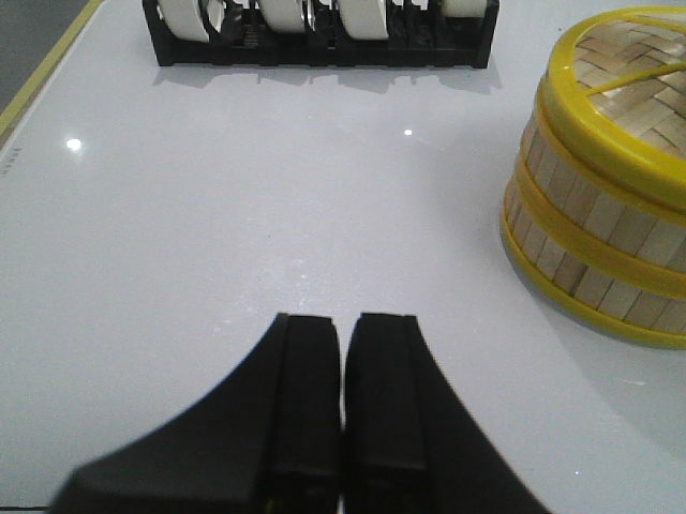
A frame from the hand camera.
Now find how far the point at (x=564, y=192) is from the point at (x=221, y=21). [millimetres] No need to be exact.

491

What's the distance from my viewpoint to the rack at (x=322, y=28)? [millimetres] No need to be exact.

650

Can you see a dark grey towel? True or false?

False.

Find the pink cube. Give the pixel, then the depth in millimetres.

Not found.

